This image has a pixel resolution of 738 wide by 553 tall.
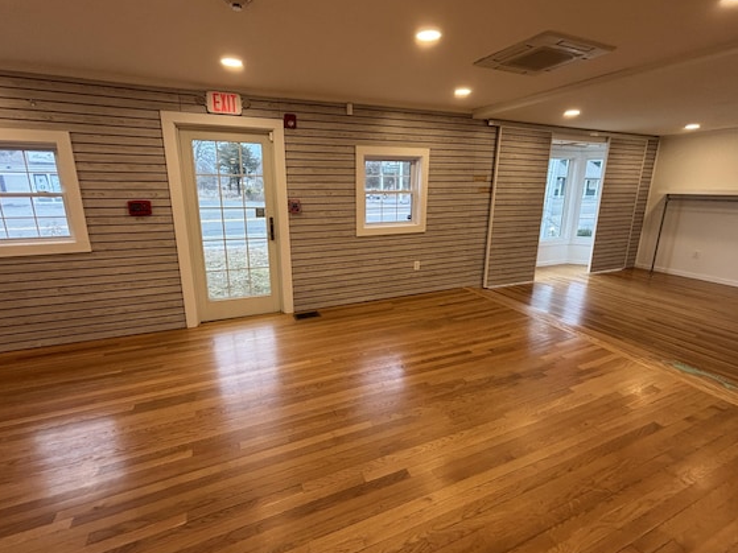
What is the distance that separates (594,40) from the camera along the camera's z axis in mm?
2162

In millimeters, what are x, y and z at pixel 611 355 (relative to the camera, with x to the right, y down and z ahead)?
(2173, 702, 3106)

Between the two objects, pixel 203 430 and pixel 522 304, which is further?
pixel 522 304

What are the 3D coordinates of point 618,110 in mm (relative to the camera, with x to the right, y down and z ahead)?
(2889, -1934, 3933)

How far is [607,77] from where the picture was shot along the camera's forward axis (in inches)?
111

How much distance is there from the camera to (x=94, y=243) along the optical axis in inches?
124

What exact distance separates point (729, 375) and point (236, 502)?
12.1 feet

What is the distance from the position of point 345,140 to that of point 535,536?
3.70m

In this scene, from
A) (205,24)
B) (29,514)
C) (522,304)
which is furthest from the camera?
(522,304)

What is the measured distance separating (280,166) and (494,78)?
223 centimetres

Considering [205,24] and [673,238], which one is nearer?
[205,24]

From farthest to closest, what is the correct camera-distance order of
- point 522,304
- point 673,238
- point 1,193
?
point 673,238
point 522,304
point 1,193

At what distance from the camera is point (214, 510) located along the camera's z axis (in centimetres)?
163

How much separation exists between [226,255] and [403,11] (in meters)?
2.86

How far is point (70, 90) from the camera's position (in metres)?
2.83

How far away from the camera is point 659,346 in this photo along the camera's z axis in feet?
10.8

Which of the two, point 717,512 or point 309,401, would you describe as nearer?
point 717,512

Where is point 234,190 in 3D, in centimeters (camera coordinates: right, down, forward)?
(-142, -91, 360)

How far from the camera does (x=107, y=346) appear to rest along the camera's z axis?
324 cm

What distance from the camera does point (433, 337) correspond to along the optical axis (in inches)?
137

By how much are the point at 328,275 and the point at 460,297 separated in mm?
1841

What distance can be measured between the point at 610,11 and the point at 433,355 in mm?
2595

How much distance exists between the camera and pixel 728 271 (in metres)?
5.45
